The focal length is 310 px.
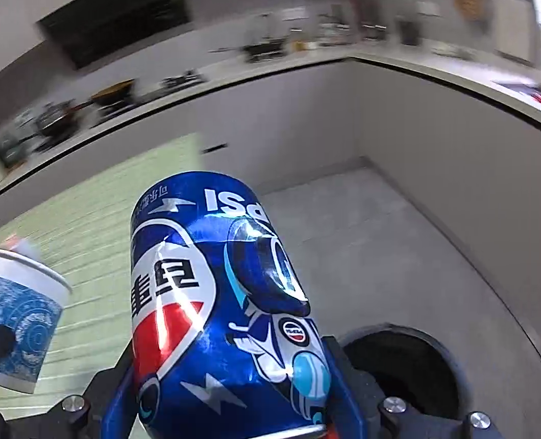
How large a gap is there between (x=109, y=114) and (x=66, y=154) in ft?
1.180

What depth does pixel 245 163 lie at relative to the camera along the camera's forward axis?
6.373 feet

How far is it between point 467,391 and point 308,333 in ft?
1.297

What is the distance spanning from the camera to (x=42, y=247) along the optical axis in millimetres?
445

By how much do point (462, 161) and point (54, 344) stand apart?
141.7 cm

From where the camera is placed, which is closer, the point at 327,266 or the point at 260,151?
the point at 327,266

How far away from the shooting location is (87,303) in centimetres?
30.1

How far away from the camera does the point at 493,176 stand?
96.8cm

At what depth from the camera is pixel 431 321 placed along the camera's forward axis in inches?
43.43

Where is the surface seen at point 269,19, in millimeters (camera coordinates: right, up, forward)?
(41, 1403, 1869)

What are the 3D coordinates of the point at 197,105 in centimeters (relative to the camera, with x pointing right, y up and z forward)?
(-39.1, 65.2, 164.9)

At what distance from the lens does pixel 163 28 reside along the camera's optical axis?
1.765 metres

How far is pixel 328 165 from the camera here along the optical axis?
2.083 meters

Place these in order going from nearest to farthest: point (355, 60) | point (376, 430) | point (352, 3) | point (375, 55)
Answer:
1. point (376, 430)
2. point (375, 55)
3. point (355, 60)
4. point (352, 3)

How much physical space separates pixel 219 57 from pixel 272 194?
106.1cm

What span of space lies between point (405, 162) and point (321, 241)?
64.7cm

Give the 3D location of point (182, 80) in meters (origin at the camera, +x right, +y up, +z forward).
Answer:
(-0.519, 0.886, 1.776)

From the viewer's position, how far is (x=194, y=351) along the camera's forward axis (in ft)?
0.232

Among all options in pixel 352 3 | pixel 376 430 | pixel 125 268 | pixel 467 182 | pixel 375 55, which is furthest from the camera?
pixel 352 3

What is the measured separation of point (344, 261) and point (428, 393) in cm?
109.1

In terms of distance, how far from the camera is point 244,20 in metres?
1.903

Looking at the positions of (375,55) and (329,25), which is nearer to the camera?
(375,55)

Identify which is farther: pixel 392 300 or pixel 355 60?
pixel 355 60
